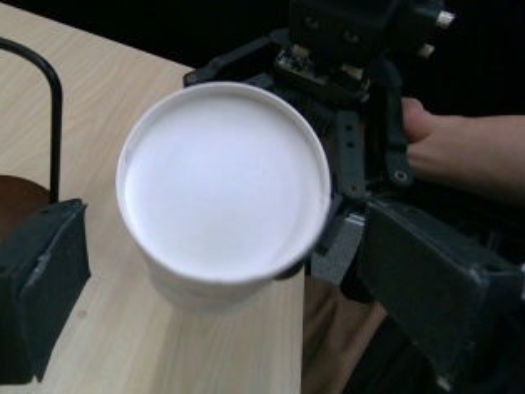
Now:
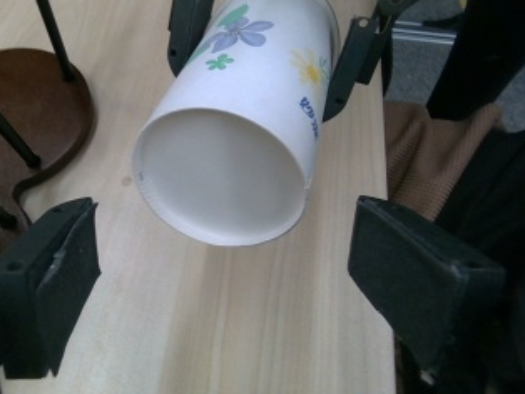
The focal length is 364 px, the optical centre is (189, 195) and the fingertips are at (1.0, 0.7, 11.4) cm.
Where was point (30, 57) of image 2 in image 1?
[24, 186]
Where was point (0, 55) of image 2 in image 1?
out of view
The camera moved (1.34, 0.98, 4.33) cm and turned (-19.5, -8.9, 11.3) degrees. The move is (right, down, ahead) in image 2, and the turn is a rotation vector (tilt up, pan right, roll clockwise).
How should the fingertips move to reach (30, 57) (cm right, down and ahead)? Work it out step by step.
Same point in image 1: (24, 186)
Lens distortion: small
Corrected for the turn = (24, 186) rotated by (19.5, 8.9, -11.3) degrees = (71, 89)
Shift in x = 71 - 30 = 41 px
Pixels from centre = 71 - 189 = -118 px
Depth = (focal length × move right - pixels from centre × move ahead) / shift = (364 × 1.34 - (-118) × 4.33) / 41 = (487.76 - (-510.94)) / 41 = 998.7 / 41 = 24.4 cm
Right of the camera ≈ -10.7 cm
Down from the camera ≈ -9.4 cm
Offset = (right, down, depth) - fingertips = (-10.7, -9.4, 24.4) - (1.0, 0.7, 11.4) = (-11.7, -10.1, 13.0) cm
Is that point where the fingertips would close? no
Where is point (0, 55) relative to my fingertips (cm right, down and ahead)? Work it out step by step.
Same point in image 1: out of view, so can't triangulate
Estimated depth ≈ 24.3 cm
Right of the camera = (x - centre x) × depth / focal length = (0 - 189) × 24.3 / 364 = -12.6 cm
Down from the camera = (y - centre y) × depth / focal length = (55 - 195) × 24.3 / 364 = -9.3 cm
Offset = (right, down, depth) - fingertips = (-12.6, -9.3, 24.3) - (1.0, 0.7, 11.4) = (-13.6, -10.0, 12.9) cm
Is that point where the fingertips would close? no
